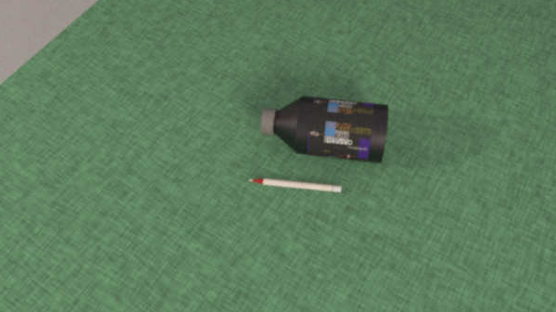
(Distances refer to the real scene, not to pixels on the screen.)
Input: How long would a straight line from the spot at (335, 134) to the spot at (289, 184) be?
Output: Roughly 3.0 inches.
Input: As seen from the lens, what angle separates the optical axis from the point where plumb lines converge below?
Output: Roughly 27 deg.
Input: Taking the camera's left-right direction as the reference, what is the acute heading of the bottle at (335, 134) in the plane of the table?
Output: Roughly 10 deg.
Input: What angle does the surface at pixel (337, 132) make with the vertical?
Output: Roughly 54 deg.
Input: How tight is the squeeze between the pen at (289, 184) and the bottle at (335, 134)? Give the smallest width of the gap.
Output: Roughly 1.1 inches.
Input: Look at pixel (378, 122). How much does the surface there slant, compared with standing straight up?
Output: Roughly 80 deg.
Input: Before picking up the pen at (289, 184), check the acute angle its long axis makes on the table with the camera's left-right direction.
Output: Roughly 9 deg.
